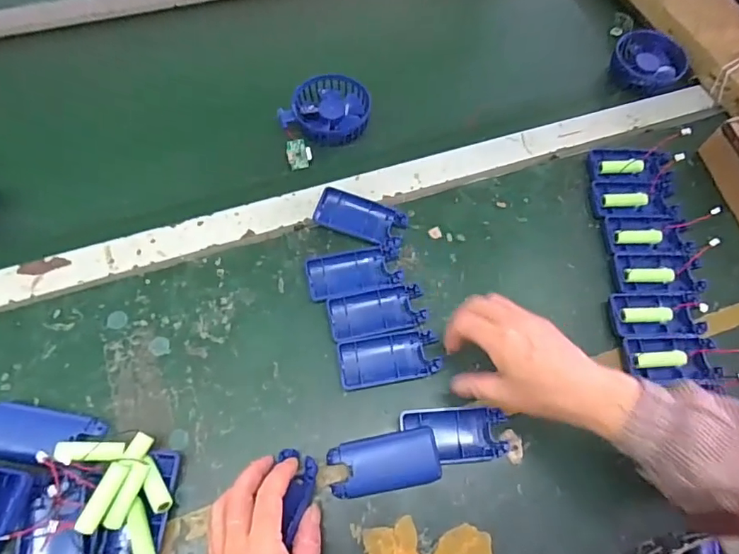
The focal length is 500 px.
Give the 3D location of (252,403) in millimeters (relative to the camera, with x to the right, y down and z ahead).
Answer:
(-105, 114, 453)

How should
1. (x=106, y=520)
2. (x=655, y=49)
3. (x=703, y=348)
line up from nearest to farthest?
(x=106, y=520), (x=703, y=348), (x=655, y=49)

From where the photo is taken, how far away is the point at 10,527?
374 mm

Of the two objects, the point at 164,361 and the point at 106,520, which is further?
the point at 164,361

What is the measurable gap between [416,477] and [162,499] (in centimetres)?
20.2

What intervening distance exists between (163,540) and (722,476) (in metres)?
0.409

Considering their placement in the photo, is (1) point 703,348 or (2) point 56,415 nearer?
(2) point 56,415

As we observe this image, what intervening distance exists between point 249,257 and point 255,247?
1.2cm

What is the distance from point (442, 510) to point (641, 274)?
0.305 m

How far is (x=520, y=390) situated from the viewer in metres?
0.380

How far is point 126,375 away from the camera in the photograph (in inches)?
18.15

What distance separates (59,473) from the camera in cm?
39.4

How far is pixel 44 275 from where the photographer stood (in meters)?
0.489

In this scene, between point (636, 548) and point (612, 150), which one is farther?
point (612, 150)

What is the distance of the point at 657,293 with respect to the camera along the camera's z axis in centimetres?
50.3

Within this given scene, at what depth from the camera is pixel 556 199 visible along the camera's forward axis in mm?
554

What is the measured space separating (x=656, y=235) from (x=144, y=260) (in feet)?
1.742

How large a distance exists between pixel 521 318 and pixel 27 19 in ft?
2.380

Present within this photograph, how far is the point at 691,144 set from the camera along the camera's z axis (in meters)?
0.585

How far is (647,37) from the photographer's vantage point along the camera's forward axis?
64.0 centimetres

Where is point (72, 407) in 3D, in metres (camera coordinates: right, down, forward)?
(-0.262, 0.115, 0.449)

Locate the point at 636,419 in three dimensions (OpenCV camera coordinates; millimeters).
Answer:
(189, 101, 348)

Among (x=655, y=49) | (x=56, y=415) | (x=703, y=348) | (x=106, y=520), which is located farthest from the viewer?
(x=655, y=49)
